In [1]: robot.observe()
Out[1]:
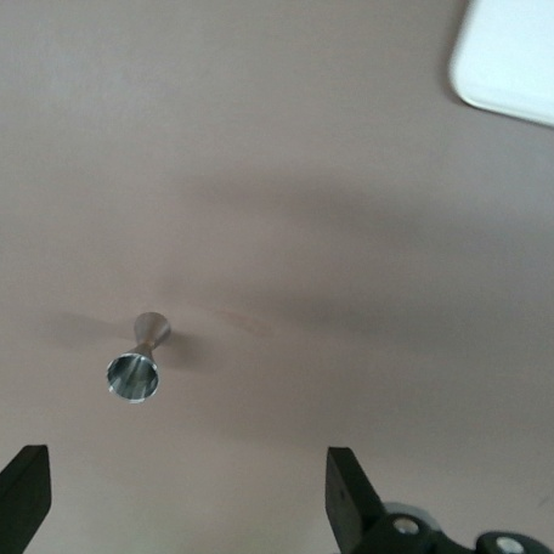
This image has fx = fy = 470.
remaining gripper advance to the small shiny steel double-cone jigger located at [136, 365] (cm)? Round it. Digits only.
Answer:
26
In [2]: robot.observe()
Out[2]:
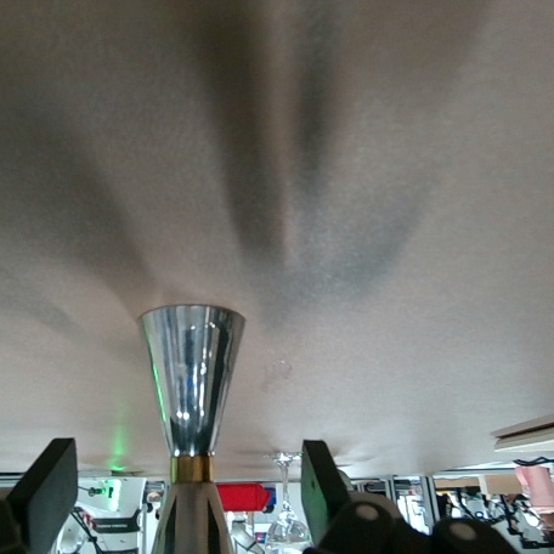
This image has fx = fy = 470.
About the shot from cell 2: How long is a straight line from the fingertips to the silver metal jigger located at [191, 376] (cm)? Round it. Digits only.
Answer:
3
